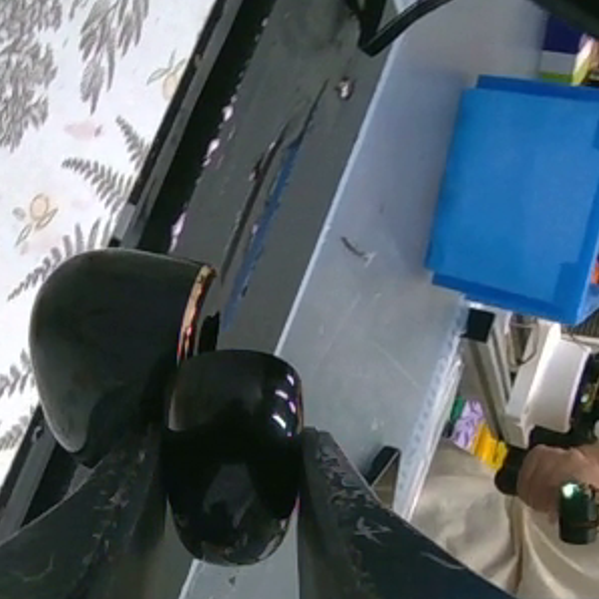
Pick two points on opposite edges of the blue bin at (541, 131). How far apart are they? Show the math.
Real size ≈ 15.1 cm
Edges: (511, 310), (554, 85)
Apparent size = √((554 − 511)² + (310 − 85)²) = 229 px
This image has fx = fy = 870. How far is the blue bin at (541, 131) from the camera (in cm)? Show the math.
Distance from the camera = focal length × real size / apparent size = 870 × 15.1 / 229 = 57.4 cm
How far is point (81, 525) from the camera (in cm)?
9.9
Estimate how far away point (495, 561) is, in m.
1.017
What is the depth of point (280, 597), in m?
0.538
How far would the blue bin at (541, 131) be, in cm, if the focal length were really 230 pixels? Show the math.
Distance from the camera = focal length × real size / apparent size = 230 × 15.1 / 229 = 15.2 cm
